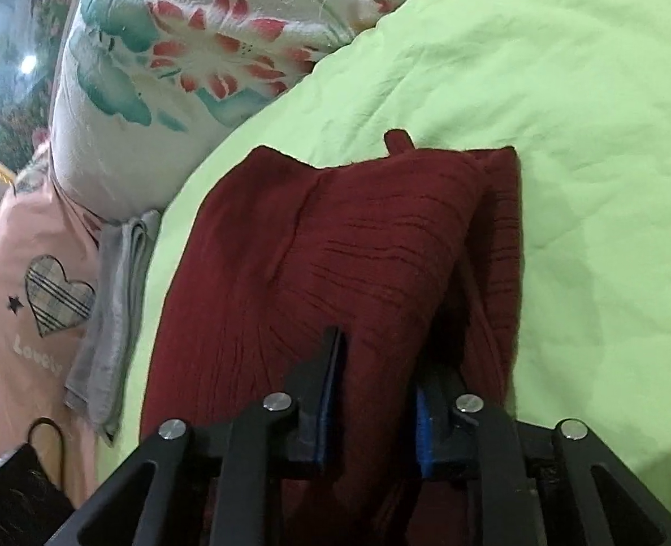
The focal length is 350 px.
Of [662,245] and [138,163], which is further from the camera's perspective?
[138,163]

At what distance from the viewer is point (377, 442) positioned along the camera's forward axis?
0.269 feet

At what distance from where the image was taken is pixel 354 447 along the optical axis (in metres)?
0.08

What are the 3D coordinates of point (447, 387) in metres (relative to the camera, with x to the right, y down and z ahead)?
(0.028, 0.030, 0.082)

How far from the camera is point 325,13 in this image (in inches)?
11.95

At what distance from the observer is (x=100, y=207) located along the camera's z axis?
2.296 ft

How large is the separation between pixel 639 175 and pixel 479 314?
81 millimetres

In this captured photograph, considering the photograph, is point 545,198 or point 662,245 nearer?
point 662,245

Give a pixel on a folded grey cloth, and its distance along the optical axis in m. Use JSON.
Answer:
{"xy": [116, 305], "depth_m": 0.618}

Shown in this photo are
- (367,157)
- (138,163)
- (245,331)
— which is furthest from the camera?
(138,163)

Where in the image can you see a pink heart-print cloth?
[20,317]

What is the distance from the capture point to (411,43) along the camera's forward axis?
21.5 centimetres

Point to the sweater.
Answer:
(353, 260)

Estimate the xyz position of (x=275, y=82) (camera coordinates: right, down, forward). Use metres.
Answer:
(-0.084, -0.246, 0.399)

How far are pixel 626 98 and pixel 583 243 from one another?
0.07 m

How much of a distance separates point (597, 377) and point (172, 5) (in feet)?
1.65

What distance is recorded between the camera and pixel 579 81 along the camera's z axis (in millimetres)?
110

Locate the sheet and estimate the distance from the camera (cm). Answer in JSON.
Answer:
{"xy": [630, 102], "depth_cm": 8.9}

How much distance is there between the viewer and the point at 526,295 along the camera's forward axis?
112 mm

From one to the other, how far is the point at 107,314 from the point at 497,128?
0.85 metres

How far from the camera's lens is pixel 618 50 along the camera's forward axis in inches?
3.69
